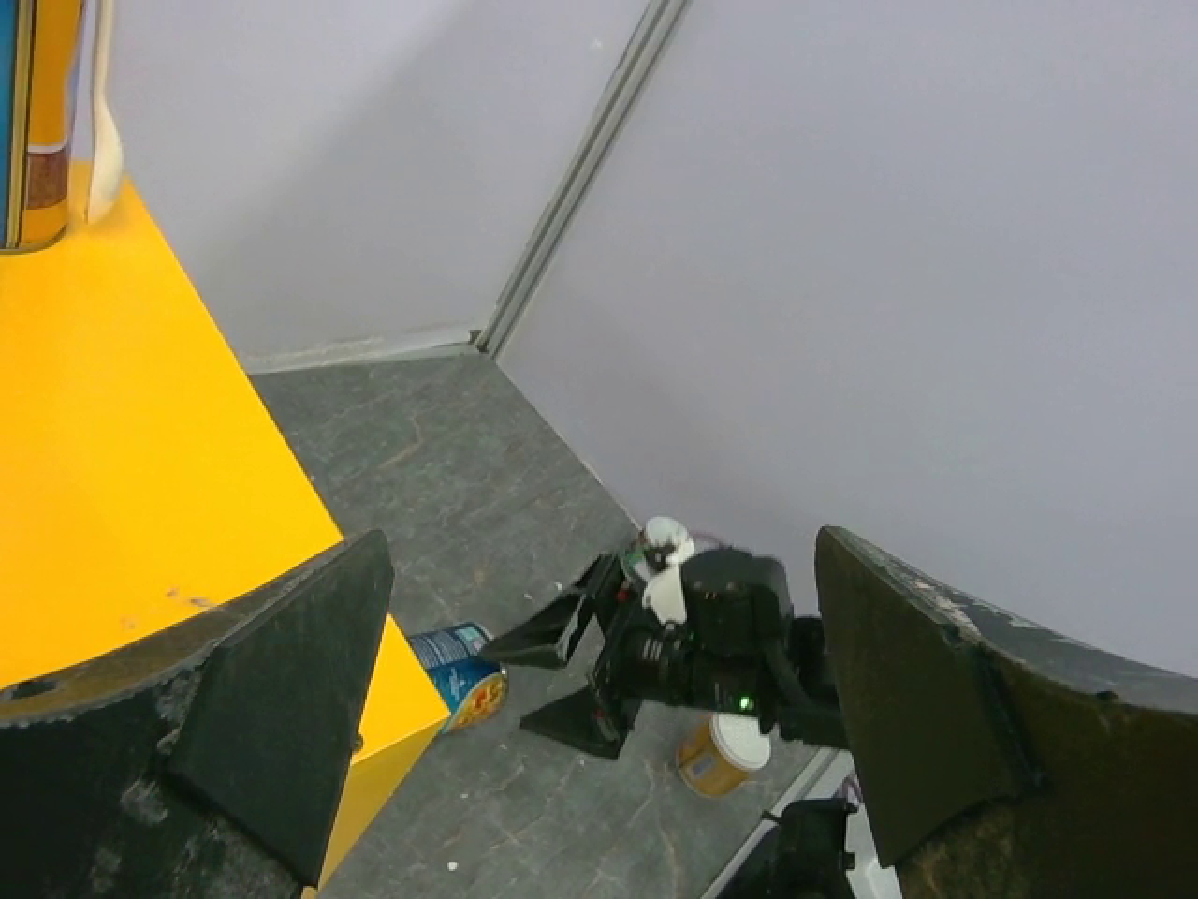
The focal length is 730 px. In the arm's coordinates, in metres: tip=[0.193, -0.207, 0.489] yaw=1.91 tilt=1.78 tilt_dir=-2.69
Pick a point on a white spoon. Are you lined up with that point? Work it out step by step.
White spoon: pixel (105, 139)
Spot straight below the gripper: (388, 829)
Error right in the picture: about -0.199 m
Error up in the picture: about 0.222 m
Picture right, in the arm's axes = (cos(yaw), sin(yaw)) = (cos(1.91), sin(1.91)) = (-0.333, 0.943)
Picture up, in the arm's axes = (-sin(yaw), cos(yaw)) = (-0.943, -0.333)
Move = error right * picture right + error up * picture up = -0.199 * (-0.333, 0.943) + 0.222 * (-0.943, -0.333) = (-0.143, -0.262) m
Goal = tip + move = (0.193, -0.207) + (-0.143, -0.262) = (0.050, -0.469) m
Length of the move = sqrt((-0.143)^2 + (-0.262)^2) = 0.298 m
Lined up (within 0.02 m)? 0.298 >= 0.02, so no
